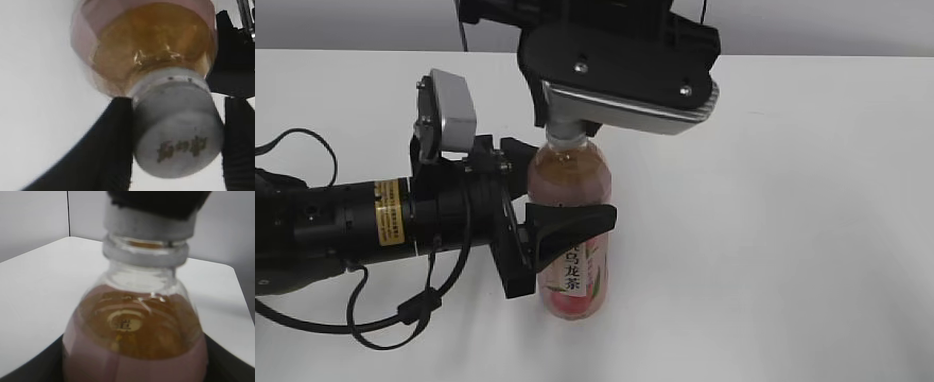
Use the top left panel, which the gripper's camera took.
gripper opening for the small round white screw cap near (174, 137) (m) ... 0.026
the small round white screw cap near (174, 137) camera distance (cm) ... 10.9
